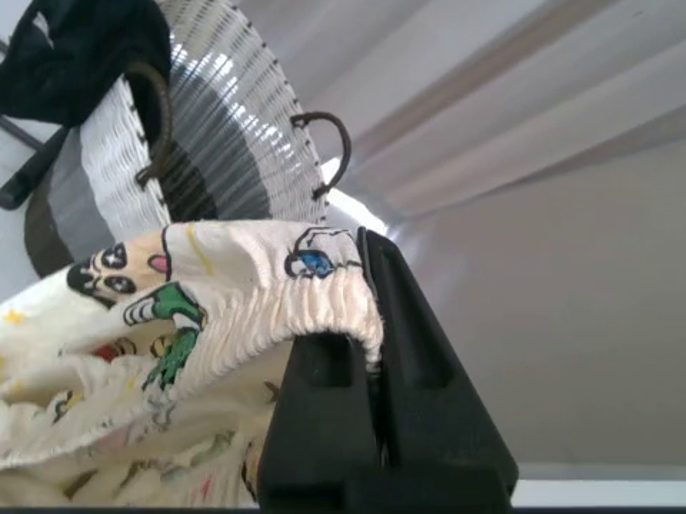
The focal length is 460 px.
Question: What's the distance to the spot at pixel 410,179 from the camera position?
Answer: Close to 137.4 cm.

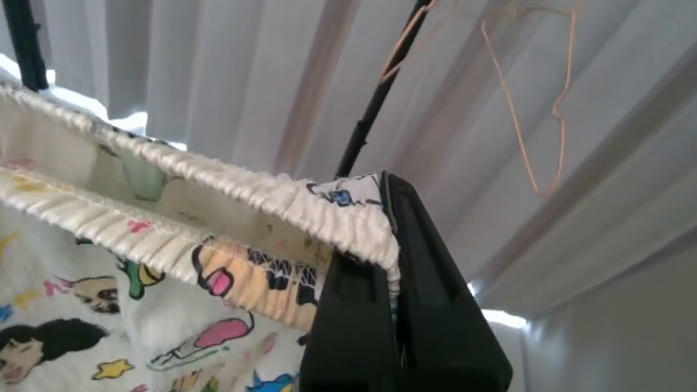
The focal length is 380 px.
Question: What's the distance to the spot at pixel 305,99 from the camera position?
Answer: Close to 108.5 cm.

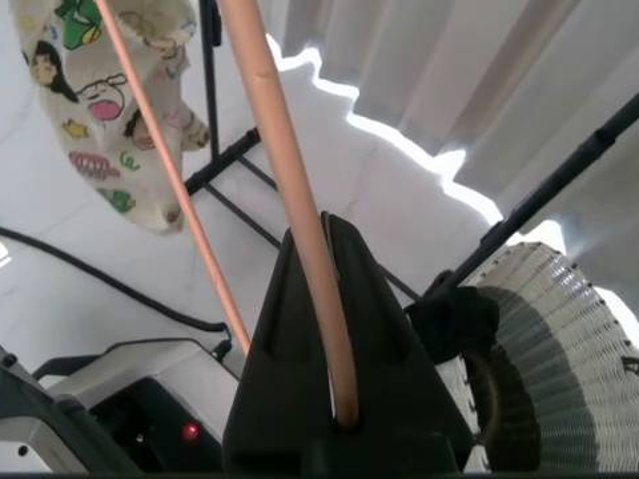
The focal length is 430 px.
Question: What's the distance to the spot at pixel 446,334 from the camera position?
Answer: Close to 64.8 cm.

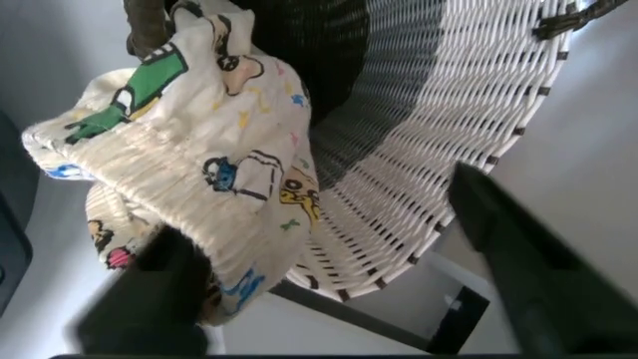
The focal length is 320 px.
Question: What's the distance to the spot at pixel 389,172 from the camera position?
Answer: Close to 33.5 cm.

